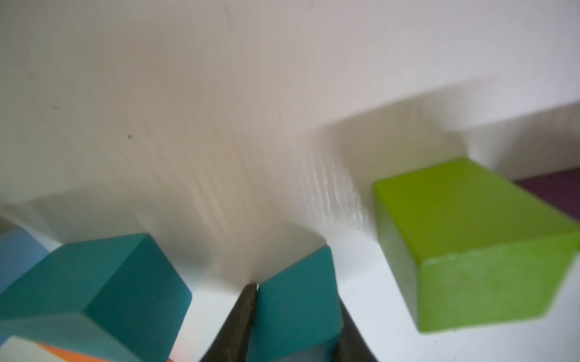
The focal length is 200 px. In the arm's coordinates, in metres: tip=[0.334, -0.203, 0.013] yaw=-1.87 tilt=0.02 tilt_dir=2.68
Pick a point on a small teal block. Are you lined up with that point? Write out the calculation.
Small teal block: pixel (295, 307)
Going straight down, the gripper lands at: (289, 290)
Error right in the image ≈ 0.003 m
Error up in the image ≈ 0.019 m (as if seen from straight overhead; perspective puts the point's pixel below the landing spot)
Image right, in the arm's axes = (cos(yaw), sin(yaw)) = (cos(-1.87), sin(-1.87)) = (-0.295, -0.956)
Image up, in the arm's axes = (-sin(yaw), cos(yaw)) = (0.956, -0.295)
Move = error right * image right + error up * image up = 0.003 * (-0.295, -0.956) + 0.019 * (0.956, -0.295) = (0.017, -0.008) m
Goal = tip + move = (0.334, -0.203) + (0.017, -0.008) = (0.351, -0.211) m
Distance to move = sqrt(0.017^2 + (-0.008)^2) = 0.019 m
Lined up (within 0.02 m)? 0.019 < 0.02, so yes
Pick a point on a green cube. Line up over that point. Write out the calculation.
Green cube: pixel (470, 237)
Going straight down, the gripper lands at: (289, 290)
Error right in the image ≈ 0.038 m
Error up in the image ≈ 0.059 m
Image right, in the arm's axes = (cos(yaw), sin(yaw)) = (cos(-1.87), sin(-1.87)) = (-0.295, -0.956)
Image up, in the arm's axes = (-sin(yaw), cos(yaw)) = (0.956, -0.295)
Move = error right * image right + error up * image up = 0.038 * (-0.295, -0.956) + 0.059 * (0.956, -0.295) = (0.045, -0.054) m
Goal = tip + move = (0.334, -0.203) + (0.045, -0.054) = (0.379, -0.257) m
Distance to move = sqrt(0.045^2 + (-0.054)^2) = 0.070 m
Lined up already (within 0.02 m)? 0.070 >= 0.02, so no
